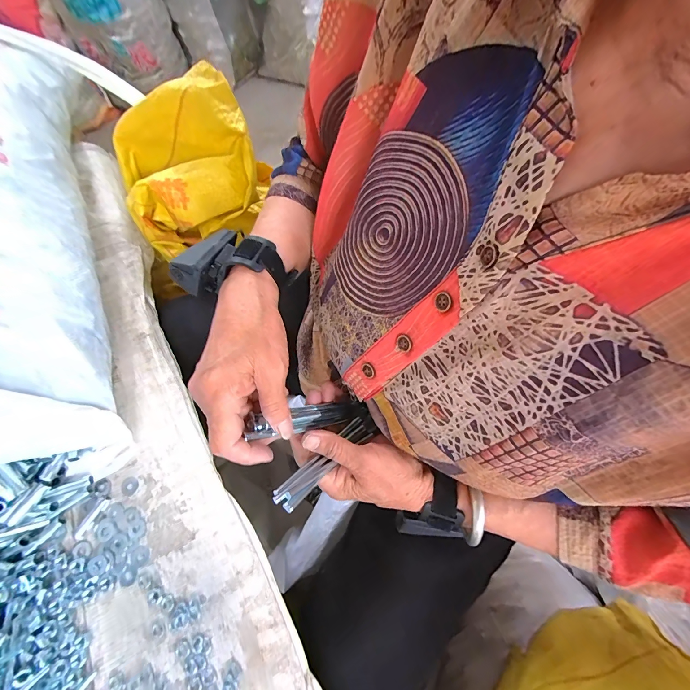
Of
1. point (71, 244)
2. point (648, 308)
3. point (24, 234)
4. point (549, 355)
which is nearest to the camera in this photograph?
point (648, 308)

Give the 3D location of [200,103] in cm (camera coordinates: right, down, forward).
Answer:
(-17.7, -29.6, 39.7)

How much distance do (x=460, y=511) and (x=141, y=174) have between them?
2.015 feet

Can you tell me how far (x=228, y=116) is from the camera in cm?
39.7

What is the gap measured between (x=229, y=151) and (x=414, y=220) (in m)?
0.372

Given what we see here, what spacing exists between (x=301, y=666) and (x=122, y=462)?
0.285 m

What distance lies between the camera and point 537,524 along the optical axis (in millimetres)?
262

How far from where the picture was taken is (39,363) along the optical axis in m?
0.322

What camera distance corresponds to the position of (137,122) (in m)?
0.431

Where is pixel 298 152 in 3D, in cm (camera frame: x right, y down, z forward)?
(-4.5, -18.8, 31.5)

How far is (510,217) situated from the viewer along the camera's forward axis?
6.49 inches

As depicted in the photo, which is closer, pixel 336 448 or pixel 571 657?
pixel 336 448

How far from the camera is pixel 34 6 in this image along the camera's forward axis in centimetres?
91.4

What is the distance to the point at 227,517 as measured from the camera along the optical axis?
356mm

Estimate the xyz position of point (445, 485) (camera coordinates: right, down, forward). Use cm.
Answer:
(8.9, 12.5, 28.6)

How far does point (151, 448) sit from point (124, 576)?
12.7 centimetres

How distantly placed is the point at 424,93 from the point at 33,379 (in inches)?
16.19

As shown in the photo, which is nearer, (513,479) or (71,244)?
(513,479)

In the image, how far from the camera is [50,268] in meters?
0.353

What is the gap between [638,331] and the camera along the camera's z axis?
151mm

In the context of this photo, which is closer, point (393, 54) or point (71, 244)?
point (393, 54)

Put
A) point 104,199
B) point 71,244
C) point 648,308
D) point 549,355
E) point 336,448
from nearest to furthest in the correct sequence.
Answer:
1. point 648,308
2. point 549,355
3. point 336,448
4. point 71,244
5. point 104,199

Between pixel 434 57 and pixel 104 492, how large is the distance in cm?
48.4
